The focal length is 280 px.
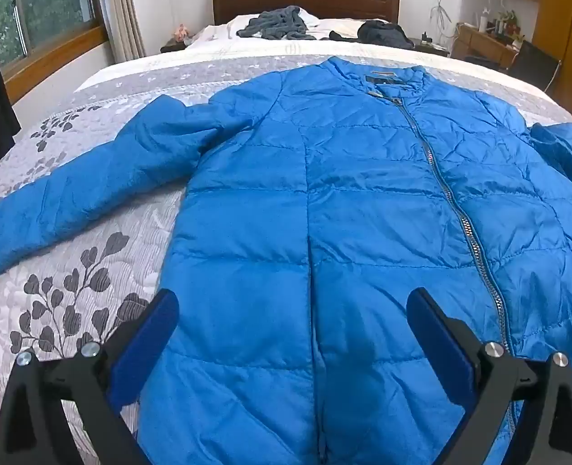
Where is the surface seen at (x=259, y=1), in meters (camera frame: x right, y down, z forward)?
(-0.265, -2.128, 1.918)

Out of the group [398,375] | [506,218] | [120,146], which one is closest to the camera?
[398,375]

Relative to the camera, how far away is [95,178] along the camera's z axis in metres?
0.224

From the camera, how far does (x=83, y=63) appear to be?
1.157 meters

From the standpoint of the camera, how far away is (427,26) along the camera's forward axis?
2.002 m

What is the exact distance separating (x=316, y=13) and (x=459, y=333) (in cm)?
282.6

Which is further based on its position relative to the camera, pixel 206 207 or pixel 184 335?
pixel 206 207

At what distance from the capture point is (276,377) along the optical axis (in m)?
0.133

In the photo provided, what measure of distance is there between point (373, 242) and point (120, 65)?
0.866m

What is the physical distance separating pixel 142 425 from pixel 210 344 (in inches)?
2.60

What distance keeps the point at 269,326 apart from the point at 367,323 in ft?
0.176

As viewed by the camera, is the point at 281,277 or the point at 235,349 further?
the point at 281,277

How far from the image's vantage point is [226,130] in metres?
0.254

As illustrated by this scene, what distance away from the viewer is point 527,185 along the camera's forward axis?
212 millimetres

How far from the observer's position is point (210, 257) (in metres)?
0.180

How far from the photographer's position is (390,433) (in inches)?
4.16

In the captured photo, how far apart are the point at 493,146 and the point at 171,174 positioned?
363 millimetres

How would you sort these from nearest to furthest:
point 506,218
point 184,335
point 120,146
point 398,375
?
point 398,375
point 184,335
point 506,218
point 120,146

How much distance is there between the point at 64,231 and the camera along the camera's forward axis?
7.87 inches

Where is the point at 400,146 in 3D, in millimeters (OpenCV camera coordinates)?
(117, -87, 258)

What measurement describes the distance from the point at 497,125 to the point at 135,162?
17.98 inches

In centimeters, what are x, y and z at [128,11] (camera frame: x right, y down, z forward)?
(-112.7, -151.9, 124.3)

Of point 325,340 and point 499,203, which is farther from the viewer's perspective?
point 499,203
